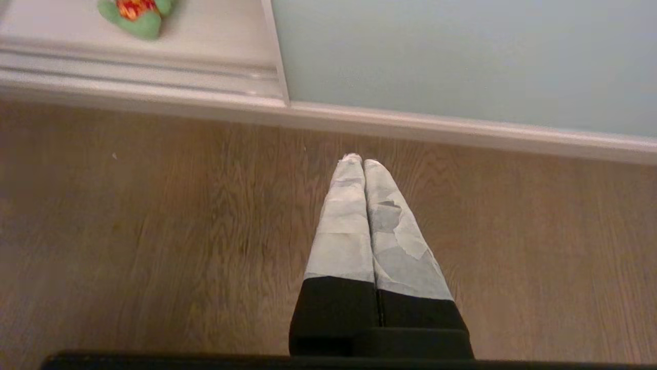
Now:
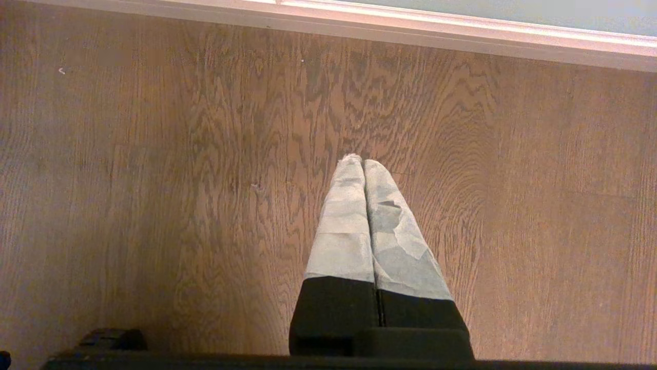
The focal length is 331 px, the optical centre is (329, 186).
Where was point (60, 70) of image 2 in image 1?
[113, 155]
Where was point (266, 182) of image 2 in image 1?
[272, 244]
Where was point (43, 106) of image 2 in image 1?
[93, 182]
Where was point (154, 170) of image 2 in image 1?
[176, 234]
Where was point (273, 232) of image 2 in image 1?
[276, 290]
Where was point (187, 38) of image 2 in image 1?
[216, 132]
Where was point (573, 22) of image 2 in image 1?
[503, 118]
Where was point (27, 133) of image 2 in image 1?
[74, 204]
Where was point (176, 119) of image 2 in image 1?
[200, 193]
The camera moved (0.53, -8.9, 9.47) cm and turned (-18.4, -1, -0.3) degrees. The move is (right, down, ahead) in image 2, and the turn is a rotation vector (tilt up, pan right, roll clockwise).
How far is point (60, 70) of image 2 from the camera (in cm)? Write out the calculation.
Match in image 1: (113, 155)
Lens distortion: small
Without the rotation = (113, 155) rotated by (18.4, 1, 0.3) degrees = (103, 40)
Parallax in x = 103 - 60 = 43 px
Pixels from centre = 103 - 329 = -226 px
Depth = (focal length · move right - pixels from centre · move ahead) / parallax = (331 · 0.53 - (-226) · 9.47) / 43 = (175.43 - (-2140.22)) / 43 = 2315.65 / 43 = 53.9 cm
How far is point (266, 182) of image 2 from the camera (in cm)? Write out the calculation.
Match in image 1: (272, 244)
Lens distortion: small
Without the rotation = (272, 244) rotated by (18.4, 1, 0.3) degrees = (278, 136)
Parallax in y = 136 - 182 = -46 px
Pixels from centre = 136 - 186 = -50 px
Depth = (focal length · move down - pixels from centre · move ahead) / parallax = (331 · (-8.9) - (-50) · 9.47) / (-46) = (-2945.9 - (-473.5)) / (-46) = -2472.4 / (-46) = 53.7 cm
